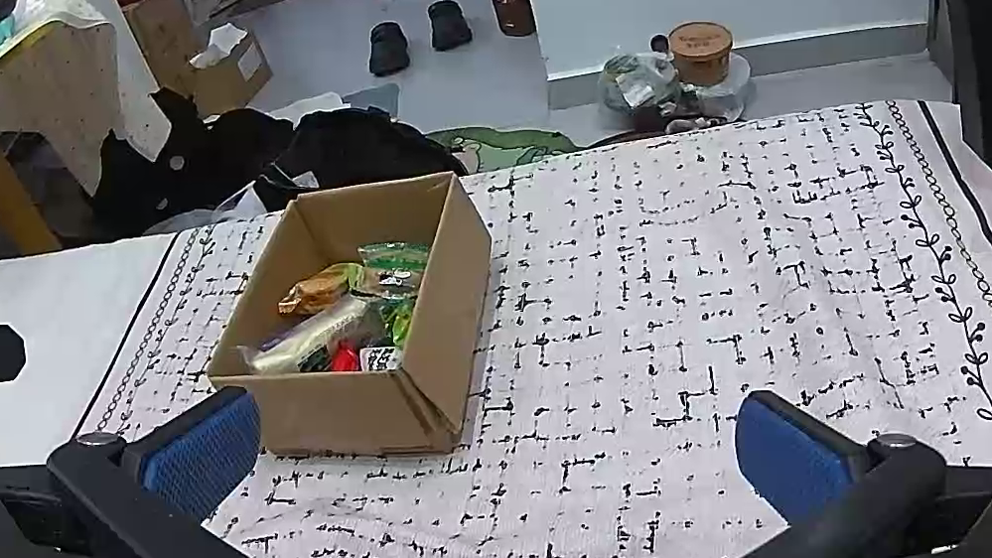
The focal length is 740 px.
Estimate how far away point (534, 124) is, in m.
1.689
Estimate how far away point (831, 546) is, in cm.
6.6
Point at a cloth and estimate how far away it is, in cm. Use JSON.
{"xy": [58, 87], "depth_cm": 127.2}
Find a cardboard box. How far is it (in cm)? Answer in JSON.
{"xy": [411, 410], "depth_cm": 45.8}
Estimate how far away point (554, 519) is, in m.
0.421
